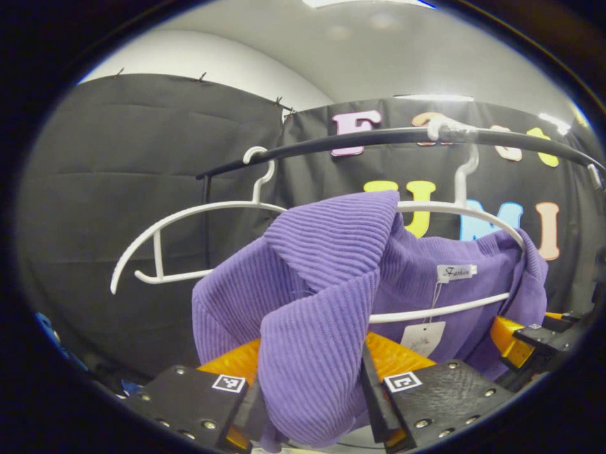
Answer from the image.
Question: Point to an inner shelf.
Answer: Not in the image

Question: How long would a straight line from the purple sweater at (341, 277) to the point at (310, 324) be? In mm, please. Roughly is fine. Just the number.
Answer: 28

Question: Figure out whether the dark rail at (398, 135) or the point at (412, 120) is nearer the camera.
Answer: dark rail at (398, 135)

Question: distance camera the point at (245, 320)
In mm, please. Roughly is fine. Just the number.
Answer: 117

